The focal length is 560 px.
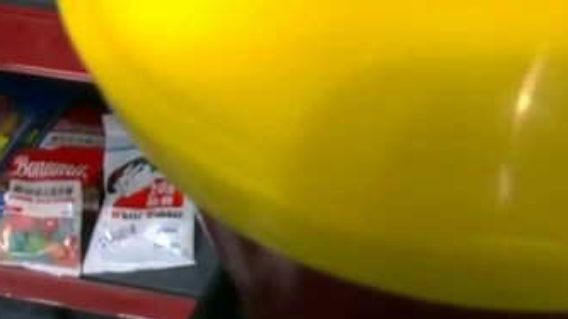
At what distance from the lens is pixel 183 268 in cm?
69.6

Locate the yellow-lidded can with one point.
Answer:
(495,82)

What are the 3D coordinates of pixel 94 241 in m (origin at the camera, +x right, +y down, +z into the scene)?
(-0.230, 0.102, 0.718)

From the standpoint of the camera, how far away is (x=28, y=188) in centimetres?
75.4

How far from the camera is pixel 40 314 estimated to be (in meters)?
1.11

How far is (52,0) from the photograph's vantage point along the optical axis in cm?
35.5

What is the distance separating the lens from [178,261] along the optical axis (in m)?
0.70

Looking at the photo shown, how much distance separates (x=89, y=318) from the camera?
1.09 m

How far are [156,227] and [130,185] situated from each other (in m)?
0.07

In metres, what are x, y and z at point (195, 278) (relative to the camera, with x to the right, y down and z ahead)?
(-0.106, 0.145, 0.690)

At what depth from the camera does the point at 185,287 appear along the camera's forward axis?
27.04 inches

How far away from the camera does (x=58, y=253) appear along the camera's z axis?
2.365ft
